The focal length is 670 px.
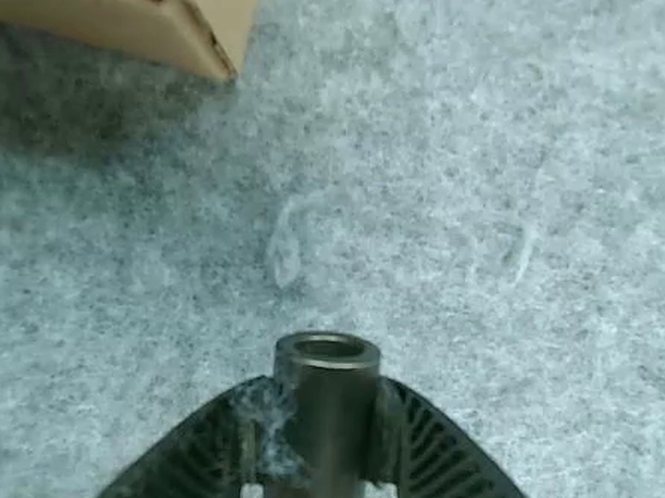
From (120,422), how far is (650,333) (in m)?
0.124

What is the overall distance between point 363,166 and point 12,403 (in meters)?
0.096

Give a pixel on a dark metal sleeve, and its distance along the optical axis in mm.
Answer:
(322, 434), 110 mm

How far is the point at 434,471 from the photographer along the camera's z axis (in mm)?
99

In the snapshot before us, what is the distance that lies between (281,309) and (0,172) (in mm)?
69

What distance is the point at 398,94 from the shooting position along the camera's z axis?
152mm

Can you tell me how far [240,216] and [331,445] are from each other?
0.203 ft

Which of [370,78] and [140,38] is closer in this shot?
[140,38]

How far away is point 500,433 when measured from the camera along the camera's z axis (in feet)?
0.504

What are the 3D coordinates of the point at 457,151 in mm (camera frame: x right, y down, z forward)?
(28, -22, 152)

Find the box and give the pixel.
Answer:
(102, 17)

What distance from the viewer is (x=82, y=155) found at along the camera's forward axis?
0.154 meters

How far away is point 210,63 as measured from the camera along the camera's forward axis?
0.457 ft

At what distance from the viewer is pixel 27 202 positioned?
0.154 m

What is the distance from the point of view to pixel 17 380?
0.155 meters

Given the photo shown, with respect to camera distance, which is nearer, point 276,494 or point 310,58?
point 276,494

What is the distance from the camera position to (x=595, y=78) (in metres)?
0.152

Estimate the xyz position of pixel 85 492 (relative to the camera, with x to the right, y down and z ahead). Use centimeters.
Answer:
(-5.6, 5.6, 15.5)
